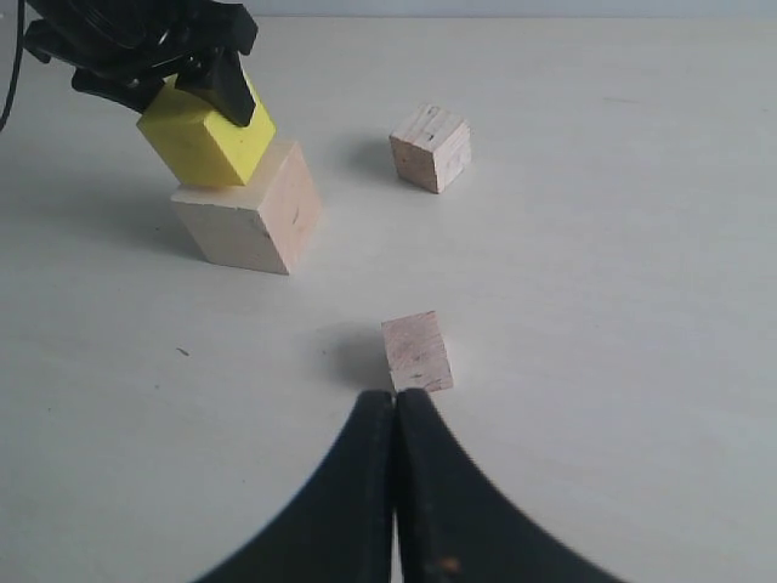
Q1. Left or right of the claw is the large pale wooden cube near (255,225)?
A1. left

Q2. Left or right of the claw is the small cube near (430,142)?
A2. right

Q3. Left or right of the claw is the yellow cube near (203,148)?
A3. left

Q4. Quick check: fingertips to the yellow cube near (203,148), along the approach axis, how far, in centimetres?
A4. 32.2 centimetres

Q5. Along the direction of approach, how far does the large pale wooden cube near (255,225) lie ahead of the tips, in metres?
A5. 0.339 metres

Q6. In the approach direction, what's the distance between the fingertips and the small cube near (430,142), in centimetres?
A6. 40.2 centimetres

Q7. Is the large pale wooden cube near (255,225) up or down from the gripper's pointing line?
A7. down

